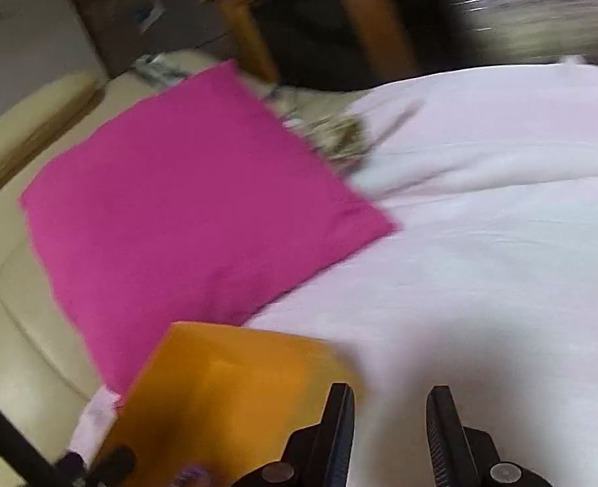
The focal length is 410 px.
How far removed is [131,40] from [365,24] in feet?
13.81

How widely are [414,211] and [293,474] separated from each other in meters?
0.42

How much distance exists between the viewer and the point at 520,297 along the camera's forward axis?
0.27 metres

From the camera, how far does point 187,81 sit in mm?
549

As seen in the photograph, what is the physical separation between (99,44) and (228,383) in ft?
14.99

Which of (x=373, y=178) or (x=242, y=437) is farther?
(x=373, y=178)

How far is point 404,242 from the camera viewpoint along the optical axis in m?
0.42

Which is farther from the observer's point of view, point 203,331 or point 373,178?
point 373,178

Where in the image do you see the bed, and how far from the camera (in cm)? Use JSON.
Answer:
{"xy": [577, 253], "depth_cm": 27.1}

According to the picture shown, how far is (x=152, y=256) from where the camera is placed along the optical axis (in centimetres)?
40.9

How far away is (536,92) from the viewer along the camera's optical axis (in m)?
0.43

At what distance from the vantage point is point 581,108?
1.247 ft

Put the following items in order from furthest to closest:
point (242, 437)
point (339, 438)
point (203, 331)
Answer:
point (203, 331) → point (242, 437) → point (339, 438)

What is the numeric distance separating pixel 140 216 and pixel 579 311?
424mm

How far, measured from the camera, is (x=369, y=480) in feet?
0.70

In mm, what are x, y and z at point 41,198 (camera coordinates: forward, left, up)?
(467, 351, 69)

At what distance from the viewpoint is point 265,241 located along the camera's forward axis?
42.2cm

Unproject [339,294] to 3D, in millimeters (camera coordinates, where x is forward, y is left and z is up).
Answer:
(390, -40, -49)
